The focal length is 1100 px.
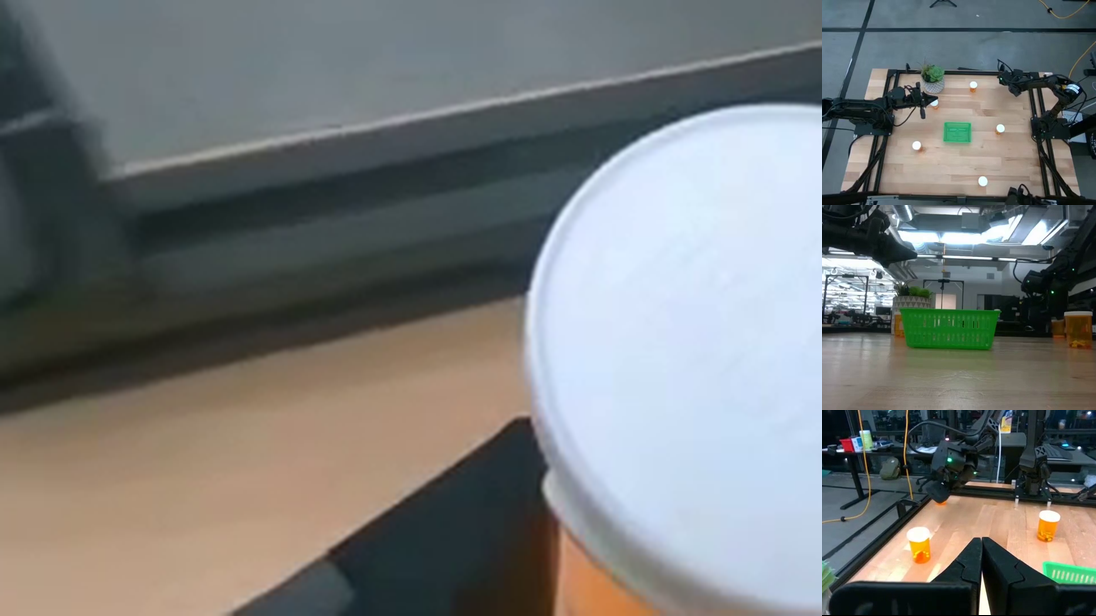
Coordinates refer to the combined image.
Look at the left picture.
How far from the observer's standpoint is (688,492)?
0.08 metres

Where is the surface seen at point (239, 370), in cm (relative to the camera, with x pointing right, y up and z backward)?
(-2.3, -0.9, -16.1)

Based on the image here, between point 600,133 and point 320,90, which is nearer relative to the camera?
point 600,133

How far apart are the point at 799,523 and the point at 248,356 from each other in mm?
99

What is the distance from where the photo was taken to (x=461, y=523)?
0.08 meters

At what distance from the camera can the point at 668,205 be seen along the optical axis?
8.7 centimetres

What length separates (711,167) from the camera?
0.289 feet

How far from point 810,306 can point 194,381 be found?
99mm

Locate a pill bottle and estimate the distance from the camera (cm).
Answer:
(803,408), 7.8 cm

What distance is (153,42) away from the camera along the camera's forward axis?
4.333 feet

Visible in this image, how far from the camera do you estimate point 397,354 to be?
0.16m

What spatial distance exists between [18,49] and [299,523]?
0.233 feet

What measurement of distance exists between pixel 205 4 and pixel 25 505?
1.27 meters

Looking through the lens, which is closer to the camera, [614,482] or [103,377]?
[614,482]

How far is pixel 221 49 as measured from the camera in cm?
131.2

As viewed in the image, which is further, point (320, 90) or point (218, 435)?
point (320, 90)

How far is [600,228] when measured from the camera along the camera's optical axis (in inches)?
3.40

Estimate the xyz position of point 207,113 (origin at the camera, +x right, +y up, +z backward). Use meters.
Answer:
(-0.211, 0.211, -1.268)
